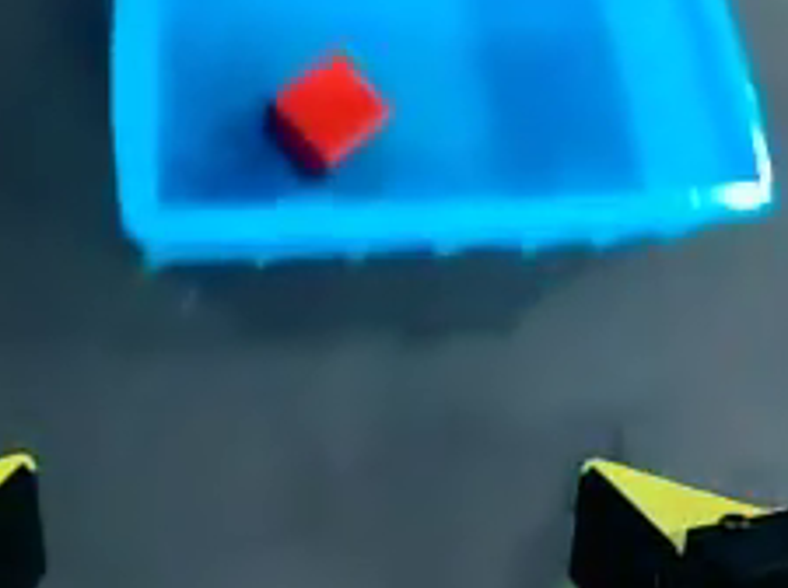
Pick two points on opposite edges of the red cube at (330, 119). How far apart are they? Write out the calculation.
Actual size ≈ 3.2 cm
Edges: (294, 77), (356, 149)
Size in pixels = √((356 - 294)² + (149 - 77)²) = 95 px
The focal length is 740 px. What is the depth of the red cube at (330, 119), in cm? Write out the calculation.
Depth = focal length · actual size / size in pixels = 740 · 3.2 / 95 = 24.9 cm
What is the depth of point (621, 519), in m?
0.09
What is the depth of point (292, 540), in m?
0.24
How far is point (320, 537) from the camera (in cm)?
23.8
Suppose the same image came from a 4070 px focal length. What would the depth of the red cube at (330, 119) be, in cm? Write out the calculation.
Depth = focal length · actual size / size in pixels = 4070 · 3.2 / 95 = 137.1 cm
